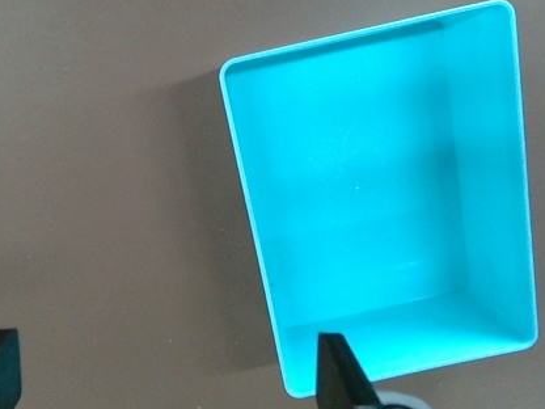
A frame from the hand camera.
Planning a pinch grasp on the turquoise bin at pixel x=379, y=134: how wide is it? around 10.1 inches
